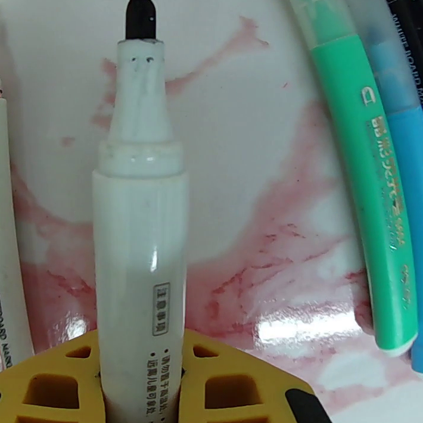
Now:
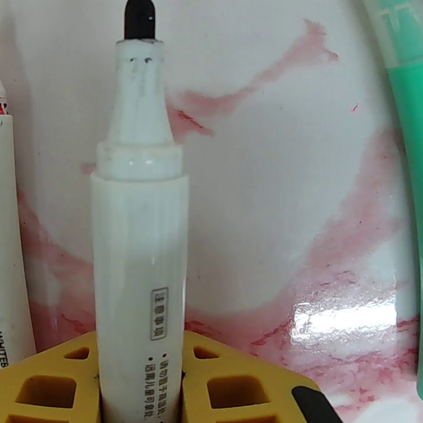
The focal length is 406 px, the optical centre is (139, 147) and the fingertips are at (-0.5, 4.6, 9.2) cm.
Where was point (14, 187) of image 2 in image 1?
[8, 160]
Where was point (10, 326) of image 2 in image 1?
[3, 276]
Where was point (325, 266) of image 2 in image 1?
[271, 219]
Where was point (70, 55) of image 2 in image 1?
[52, 52]
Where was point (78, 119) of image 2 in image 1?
[59, 103]
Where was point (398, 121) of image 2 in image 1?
[323, 93]
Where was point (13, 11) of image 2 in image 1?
[5, 18]
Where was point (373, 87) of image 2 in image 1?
[301, 68]
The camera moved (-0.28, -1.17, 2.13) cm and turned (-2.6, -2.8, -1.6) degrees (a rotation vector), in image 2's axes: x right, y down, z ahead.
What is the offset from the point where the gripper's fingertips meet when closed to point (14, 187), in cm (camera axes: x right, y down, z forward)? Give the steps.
In image 1: (8, 160)
Lens distortion: small
Without the rotation = (8, 160) rotated by (2.6, 2.8, 1.6) degrees = (30, 138)
Disparity in y = 138 - 187 = -49 px
Pixels from centre = 138 - 147 = -9 px
Depth = (focal length · move down - pixels from centre · move ahead) / disparity = (406 · (-1.17) - (-9) · 2.13) / (-49) = (-475.02 - (-19.17)) / (-49) = -455.85 / (-49) = 9.3 cm
Right of the camera ≈ -3.0 cm
Down from the camera ≈ 1.0 cm
From the fingertips = (right, down, depth) - fingertips = (-3.0, 1.0, 9.3) - (-0.5, 4.6, 9.2) = (-2.5, -3.6, 0.1) cm
Between the fingers? no
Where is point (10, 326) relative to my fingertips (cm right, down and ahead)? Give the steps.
In image 1: (3, 276)
Lens distortion: too large to triangulate
Estimated depth ≈ 8.2 cm
Right of the camera ≈ -3.0 cm
Down from the camera ≈ 4.1 cm
From the fingertips = (right, down, depth) - fingertips = (-3.0, 4.1, 8.2) - (-0.5, 4.6, 9.2) = (-2.5, -0.5, -1.0) cm
Between the fingers? maybe
